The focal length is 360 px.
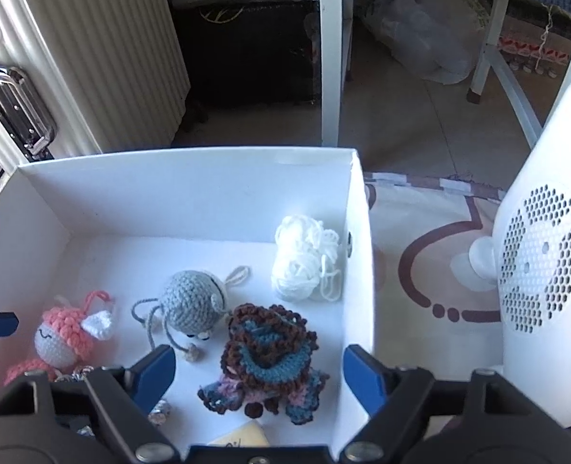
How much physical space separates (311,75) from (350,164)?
493 millimetres

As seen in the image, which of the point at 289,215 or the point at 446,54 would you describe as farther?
the point at 446,54

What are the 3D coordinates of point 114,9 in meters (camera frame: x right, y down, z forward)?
(-0.222, -0.307, 0.372)

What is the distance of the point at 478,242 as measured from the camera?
1.056 ft

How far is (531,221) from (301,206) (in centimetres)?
19.2

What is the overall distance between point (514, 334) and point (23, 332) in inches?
17.31

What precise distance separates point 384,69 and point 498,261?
699 millimetres

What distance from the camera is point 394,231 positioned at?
0.336 metres

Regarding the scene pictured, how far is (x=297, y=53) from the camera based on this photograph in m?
0.622

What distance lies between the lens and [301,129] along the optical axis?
2.244ft

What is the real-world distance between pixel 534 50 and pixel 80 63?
45.45 inches

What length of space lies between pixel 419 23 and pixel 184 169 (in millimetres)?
752

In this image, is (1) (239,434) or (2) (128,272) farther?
(2) (128,272)

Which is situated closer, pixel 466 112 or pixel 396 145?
pixel 396 145

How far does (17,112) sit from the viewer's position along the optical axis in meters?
0.334

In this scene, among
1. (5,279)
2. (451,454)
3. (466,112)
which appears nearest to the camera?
(451,454)

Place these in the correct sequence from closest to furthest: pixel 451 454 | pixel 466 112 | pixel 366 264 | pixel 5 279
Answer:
1. pixel 451 454
2. pixel 366 264
3. pixel 5 279
4. pixel 466 112

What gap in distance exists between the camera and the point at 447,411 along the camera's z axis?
0.075m

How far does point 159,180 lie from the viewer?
0.893 feet

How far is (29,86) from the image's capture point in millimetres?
301

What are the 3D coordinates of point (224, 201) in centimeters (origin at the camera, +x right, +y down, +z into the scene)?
(-4.9, -2.5, 28.7)

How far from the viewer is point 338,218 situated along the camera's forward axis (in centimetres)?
29.3

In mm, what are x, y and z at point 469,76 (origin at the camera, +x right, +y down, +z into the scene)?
(490, -417, 790)
